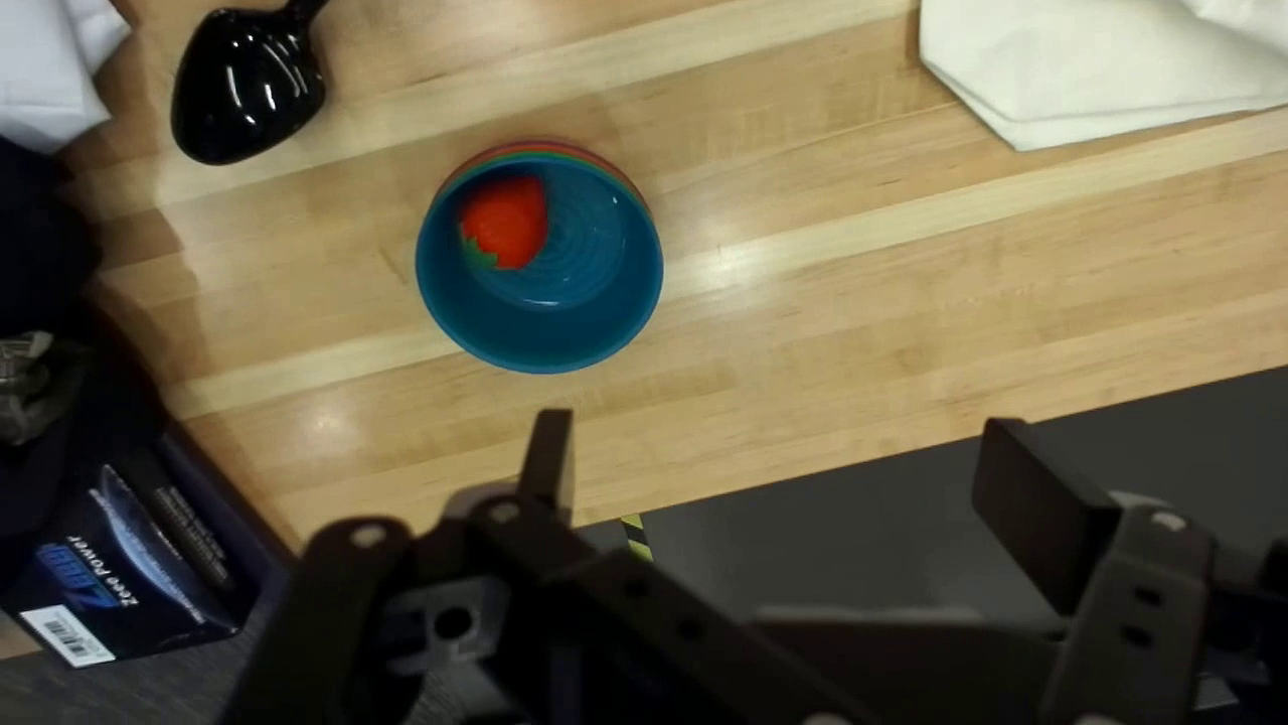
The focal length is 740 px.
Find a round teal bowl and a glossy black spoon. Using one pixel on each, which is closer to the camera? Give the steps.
Round teal bowl: at (543, 337), depth: about 41.9 cm
Glossy black spoon: at (247, 85), depth: about 33.4 cm
Depths: 33.4 < 41.9
Answer: glossy black spoon
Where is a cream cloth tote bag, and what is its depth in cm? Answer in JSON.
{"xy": [1097, 70], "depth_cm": 39.4}
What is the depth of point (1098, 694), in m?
0.072
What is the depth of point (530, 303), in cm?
43.4
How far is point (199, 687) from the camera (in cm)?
224.7
